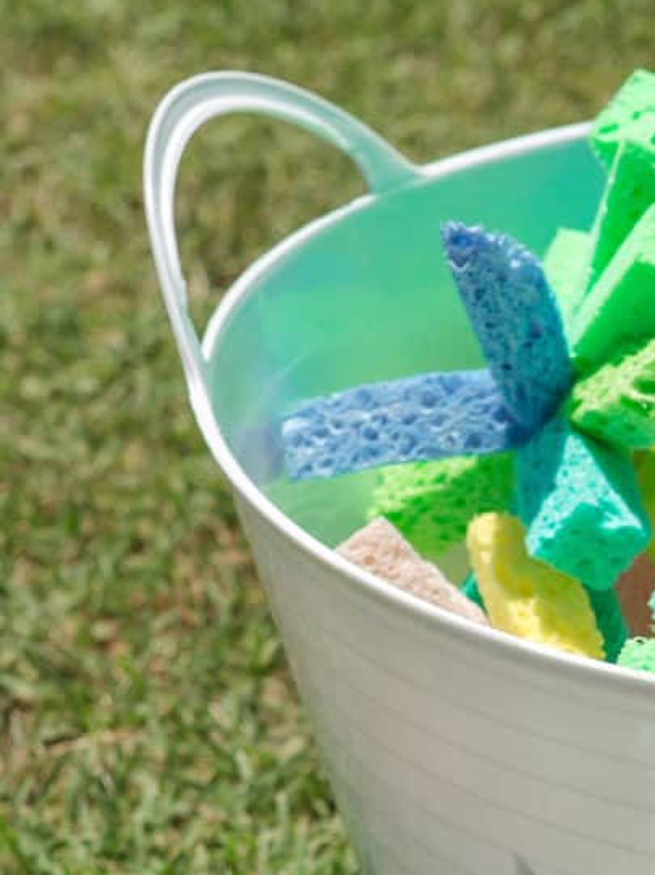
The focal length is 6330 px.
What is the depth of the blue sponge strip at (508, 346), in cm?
111.6
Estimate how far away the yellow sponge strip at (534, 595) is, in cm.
111.8
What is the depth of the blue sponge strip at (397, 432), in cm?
113.0
